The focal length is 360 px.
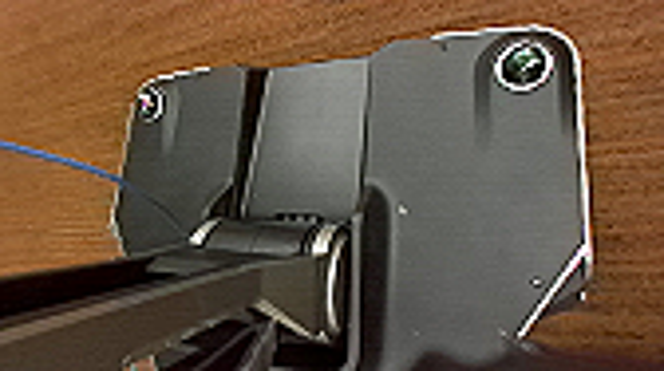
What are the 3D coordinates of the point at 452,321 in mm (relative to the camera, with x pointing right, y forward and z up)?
(134, 393, -150)

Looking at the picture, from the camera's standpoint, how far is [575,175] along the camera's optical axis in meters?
0.371

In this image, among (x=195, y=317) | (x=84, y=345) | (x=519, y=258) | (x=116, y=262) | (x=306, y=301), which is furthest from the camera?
(x=519, y=258)

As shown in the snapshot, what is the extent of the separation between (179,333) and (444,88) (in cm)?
37.5

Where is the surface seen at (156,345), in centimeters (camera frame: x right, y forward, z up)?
(-9.1, 18.5, -8.3)

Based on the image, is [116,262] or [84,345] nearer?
[84,345]

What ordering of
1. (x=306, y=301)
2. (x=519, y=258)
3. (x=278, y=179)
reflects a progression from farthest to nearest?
(x=278, y=179), (x=519, y=258), (x=306, y=301)

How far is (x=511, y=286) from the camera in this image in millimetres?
377

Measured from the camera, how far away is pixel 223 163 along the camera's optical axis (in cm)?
52.6

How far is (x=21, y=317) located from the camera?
14.2 centimetres

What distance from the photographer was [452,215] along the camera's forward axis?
403mm

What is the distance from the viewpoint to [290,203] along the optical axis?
1.651ft

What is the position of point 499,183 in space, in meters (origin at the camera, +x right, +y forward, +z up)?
(0.186, 0.393, 0.002)

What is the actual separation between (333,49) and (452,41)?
26.0cm

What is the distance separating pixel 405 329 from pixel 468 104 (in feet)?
0.887

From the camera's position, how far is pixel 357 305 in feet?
1.284

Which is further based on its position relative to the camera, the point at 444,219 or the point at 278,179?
the point at 278,179

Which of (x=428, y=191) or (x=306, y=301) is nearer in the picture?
(x=306, y=301)

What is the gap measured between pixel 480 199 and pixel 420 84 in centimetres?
15.5

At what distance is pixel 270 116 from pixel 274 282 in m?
0.326

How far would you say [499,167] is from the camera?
0.395 m

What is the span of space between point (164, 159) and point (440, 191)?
427mm

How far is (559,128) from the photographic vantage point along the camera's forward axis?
380mm
